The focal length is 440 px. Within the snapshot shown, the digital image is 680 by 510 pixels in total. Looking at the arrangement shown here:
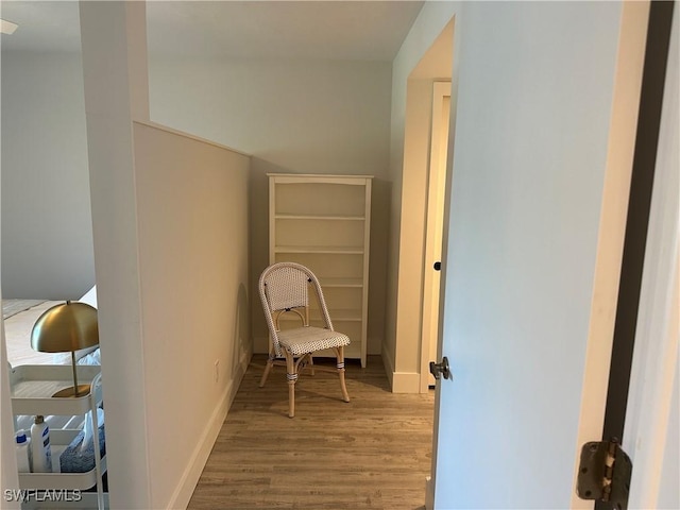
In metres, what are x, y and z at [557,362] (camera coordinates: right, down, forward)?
(0.32, 0.16, 0.65)

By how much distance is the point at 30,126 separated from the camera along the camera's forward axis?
360 cm

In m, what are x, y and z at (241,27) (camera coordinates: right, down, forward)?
(-0.61, -1.42, 2.76)

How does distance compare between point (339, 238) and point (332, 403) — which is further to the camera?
point (339, 238)

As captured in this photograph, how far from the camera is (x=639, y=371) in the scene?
1.74 ft

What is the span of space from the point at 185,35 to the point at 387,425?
9.33 feet

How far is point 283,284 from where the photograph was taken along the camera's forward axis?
3264mm

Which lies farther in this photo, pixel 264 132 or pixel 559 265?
pixel 264 132

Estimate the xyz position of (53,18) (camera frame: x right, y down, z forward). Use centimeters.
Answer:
(-176, -145, 272)

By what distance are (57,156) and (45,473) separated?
292 centimetres

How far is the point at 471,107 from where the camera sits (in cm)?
109

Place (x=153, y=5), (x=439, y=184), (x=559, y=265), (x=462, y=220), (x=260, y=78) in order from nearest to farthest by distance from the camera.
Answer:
(x=559, y=265), (x=462, y=220), (x=153, y=5), (x=439, y=184), (x=260, y=78)

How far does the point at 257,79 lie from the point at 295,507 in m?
3.02

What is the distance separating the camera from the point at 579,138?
1.96 feet

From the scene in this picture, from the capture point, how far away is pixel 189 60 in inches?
138

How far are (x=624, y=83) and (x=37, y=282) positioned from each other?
4.44 m

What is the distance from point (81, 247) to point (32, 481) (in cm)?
265

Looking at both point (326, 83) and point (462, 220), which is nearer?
point (462, 220)

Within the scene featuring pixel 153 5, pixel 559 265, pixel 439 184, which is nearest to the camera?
pixel 559 265

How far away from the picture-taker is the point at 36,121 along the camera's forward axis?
359 cm

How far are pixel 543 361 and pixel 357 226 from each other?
298 cm

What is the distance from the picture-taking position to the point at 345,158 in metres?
3.65

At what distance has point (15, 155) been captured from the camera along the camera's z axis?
3.62m
